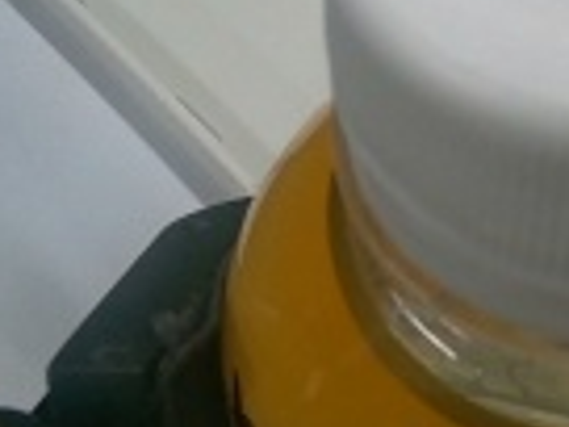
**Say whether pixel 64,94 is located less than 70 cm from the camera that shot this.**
yes

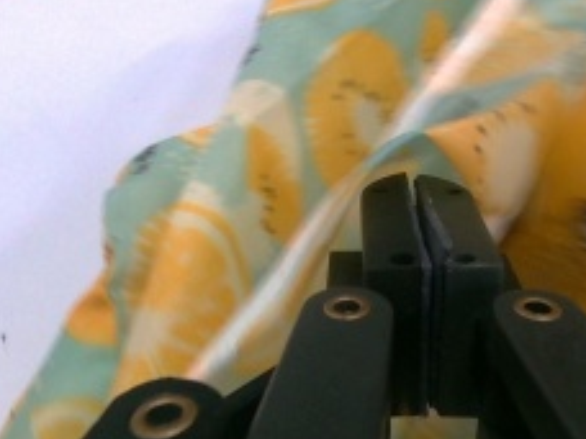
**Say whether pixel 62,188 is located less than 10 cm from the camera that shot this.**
no

